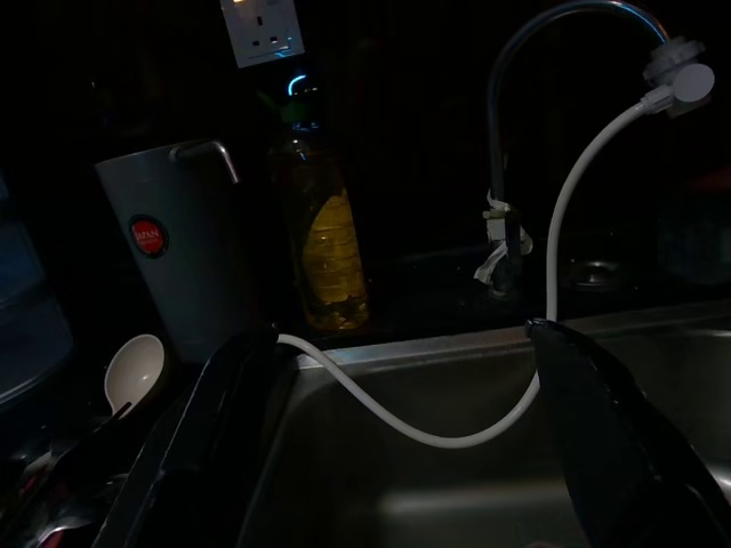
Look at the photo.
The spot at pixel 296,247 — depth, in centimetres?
55.2 centimetres
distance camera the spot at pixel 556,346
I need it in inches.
3.7 inches
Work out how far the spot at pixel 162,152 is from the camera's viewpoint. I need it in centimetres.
45.2 centimetres
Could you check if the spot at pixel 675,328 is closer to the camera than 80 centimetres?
yes
